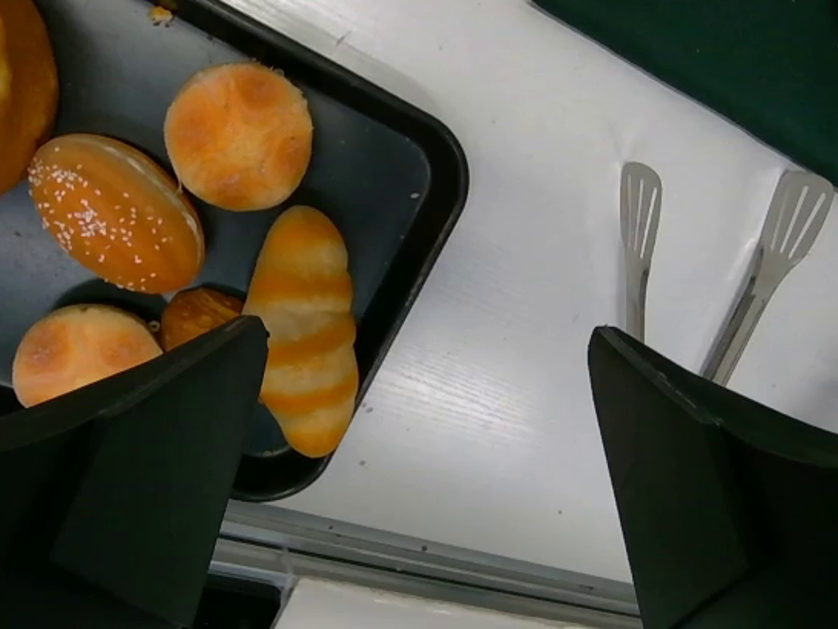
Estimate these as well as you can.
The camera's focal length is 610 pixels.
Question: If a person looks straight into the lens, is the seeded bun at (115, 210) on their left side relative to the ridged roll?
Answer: no

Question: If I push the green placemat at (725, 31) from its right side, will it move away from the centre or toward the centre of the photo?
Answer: toward the centre

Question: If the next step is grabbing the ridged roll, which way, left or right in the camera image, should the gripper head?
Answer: left

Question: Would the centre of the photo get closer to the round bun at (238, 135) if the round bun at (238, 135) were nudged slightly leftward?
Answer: no

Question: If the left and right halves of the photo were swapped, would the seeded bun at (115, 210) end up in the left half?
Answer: no

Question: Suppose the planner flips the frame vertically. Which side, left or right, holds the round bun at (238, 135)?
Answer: left

